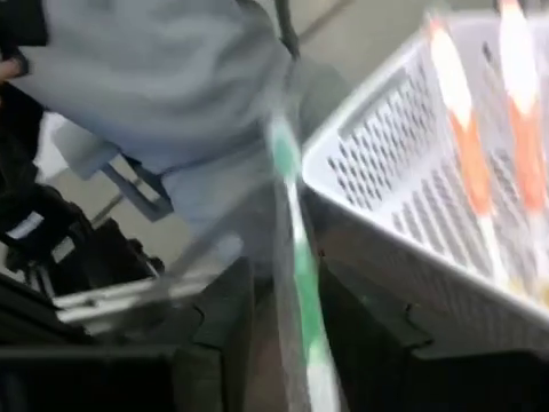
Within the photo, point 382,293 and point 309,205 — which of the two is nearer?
point 382,293

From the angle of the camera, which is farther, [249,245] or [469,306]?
[249,245]

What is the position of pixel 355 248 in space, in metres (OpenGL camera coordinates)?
(0.047, -0.025, -0.222)

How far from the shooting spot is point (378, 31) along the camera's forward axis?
6.385ft

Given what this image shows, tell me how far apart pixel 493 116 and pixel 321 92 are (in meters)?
0.545

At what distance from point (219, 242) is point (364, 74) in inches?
68.49

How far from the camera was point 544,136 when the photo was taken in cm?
23.7

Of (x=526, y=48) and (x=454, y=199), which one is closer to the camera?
(x=526, y=48)

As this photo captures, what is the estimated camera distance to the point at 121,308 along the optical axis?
0.657 feet

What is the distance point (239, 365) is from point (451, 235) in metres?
0.202

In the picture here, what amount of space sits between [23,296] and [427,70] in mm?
264

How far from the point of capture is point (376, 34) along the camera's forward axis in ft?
6.330

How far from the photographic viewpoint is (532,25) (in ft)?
0.675

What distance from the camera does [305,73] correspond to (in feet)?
2.622

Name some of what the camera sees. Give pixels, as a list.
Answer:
- green toothbrush (299,263)

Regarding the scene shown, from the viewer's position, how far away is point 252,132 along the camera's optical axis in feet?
2.553

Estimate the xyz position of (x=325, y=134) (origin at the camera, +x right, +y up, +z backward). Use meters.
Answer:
(0.029, 0.041, -0.217)

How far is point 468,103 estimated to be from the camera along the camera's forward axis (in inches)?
8.34
